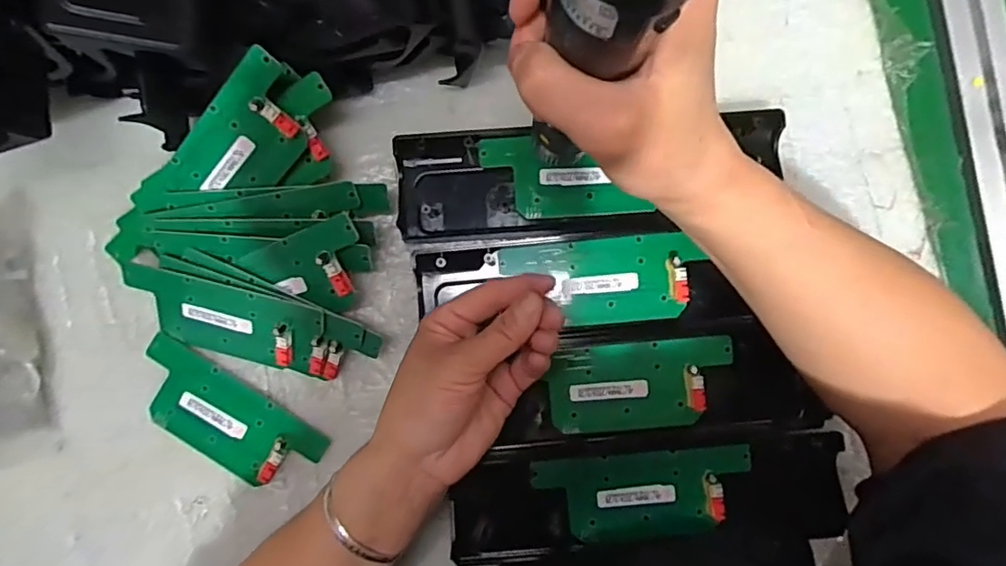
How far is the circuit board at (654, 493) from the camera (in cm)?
36.2
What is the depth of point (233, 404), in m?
0.38
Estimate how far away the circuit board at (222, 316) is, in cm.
37.0
